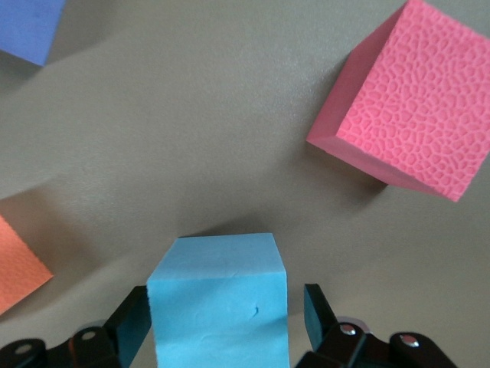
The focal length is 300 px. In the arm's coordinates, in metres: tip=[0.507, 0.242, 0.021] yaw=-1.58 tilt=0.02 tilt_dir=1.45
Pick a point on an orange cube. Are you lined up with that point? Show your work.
Orange cube: pixel (19, 264)
Going straight down, the gripper lands at: (227, 293)
Offset right in the image ≈ -0.122 m
Offset up in the image ≈ 0.013 m
Image right, in the arm's axes = (cos(yaw), sin(yaw)) = (cos(-1.58), sin(-1.58)) = (-0.009, -1.000)
Image up, in the arm's axes = (-sin(yaw), cos(yaw)) = (1.000, -0.009)
Move = offset right × image right + offset up × image up = -0.122 × (-0.009, -1.000) + 0.013 × (1.000, -0.009) = (0.014, 0.122) m
Goal = tip + move = (0.507, 0.242) + (0.014, 0.122) = (0.521, 0.364) m
Length of the move = √(0.014² + 0.122²) = 0.123 m
Lined up (within 0.02 m)? 0.123 ≥ 0.02, so no
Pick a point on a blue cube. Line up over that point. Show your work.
Blue cube: pixel (217, 300)
Going straight down, the gripper lands at: (227, 293)
Offset right in the image ≈ -0.001 m
Offset up in the image ≈ 0.013 m (measured in the arm's xy plane; from this camera angle, the point appears below the landing spot)
Image right, in the arm's axes = (cos(yaw), sin(yaw)) = (cos(-1.58), sin(-1.58)) = (-0.009, -1.000)
Image up, in the arm's axes = (-sin(yaw), cos(yaw)) = (1.000, -0.009)
Move = offset right × image right + offset up × image up = -0.001 × (-0.009, -1.000) + 0.013 × (1.000, -0.009) = (0.013, 0.001) m
Goal = tip + move = (0.507, 0.242) + (0.013, 0.001) = (0.520, 0.243) m
Length of the move = √(0.013² + 0.001²) = 0.013 m
Lined up already (within 0.02 m)? 0.013 < 0.02, so yes
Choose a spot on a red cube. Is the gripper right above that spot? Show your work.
Red cube: pixel (406, 100)
Going straight down, the gripper lands at: (227, 293)
Offset right in the image ≈ 0.076 m
Offset up in the image ≈ 0.098 m
Image right, in the arm's axes = (cos(yaw), sin(yaw)) = (cos(-1.58), sin(-1.58)) = (-0.009, -1.000)
Image up, in the arm's axes = (-sin(yaw), cos(yaw)) = (1.000, -0.009)
Move = offset right × image right + offset up × image up = 0.076 × (-0.009, -1.000) + 0.098 × (1.000, -0.009) = (0.097, -0.077) m
Goal = tip + move = (0.507, 0.242) + (0.097, -0.077) = (0.604, 0.165) m
Length of the move = √(0.097² + (-0.077)²) = 0.124 m
Lined up (within 0.02 m)? 0.124 ≥ 0.02, so no
